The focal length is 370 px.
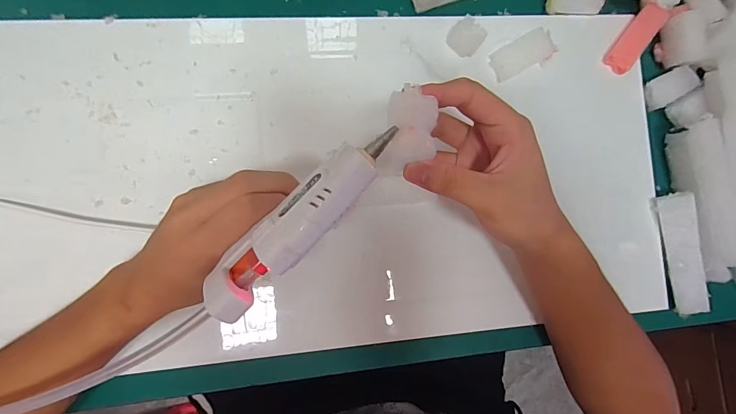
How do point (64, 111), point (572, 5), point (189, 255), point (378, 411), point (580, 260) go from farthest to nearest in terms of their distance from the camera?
point (378, 411)
point (572, 5)
point (64, 111)
point (580, 260)
point (189, 255)

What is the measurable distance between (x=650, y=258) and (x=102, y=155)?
0.52 metres

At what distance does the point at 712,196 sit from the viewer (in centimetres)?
32.7

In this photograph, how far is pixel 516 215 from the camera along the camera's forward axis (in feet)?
0.77

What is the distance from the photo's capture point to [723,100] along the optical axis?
0.32 m

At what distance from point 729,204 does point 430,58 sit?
30.2cm

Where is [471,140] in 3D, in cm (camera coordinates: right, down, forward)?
(7.6, -4.8, 26.2)

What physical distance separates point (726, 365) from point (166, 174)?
3.913 feet

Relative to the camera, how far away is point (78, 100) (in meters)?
0.31

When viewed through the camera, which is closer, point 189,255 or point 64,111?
point 189,255

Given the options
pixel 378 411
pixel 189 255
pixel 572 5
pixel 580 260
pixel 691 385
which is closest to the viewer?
pixel 189 255

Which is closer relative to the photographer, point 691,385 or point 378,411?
point 378,411

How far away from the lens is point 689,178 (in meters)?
0.34

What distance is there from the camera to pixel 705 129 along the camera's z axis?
0.32 m

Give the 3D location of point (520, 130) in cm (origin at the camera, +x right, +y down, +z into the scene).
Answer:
(9.6, -4.8, 22.6)

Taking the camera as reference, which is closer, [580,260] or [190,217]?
[190,217]

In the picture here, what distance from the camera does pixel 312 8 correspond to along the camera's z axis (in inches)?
13.59

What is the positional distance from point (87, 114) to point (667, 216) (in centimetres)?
53.4

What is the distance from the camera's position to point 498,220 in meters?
0.23

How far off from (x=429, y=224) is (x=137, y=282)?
0.23 m

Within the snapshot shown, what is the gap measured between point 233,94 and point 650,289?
44.6 cm

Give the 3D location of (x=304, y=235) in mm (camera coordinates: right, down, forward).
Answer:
(-34, 15, 196)

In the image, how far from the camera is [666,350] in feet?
3.17
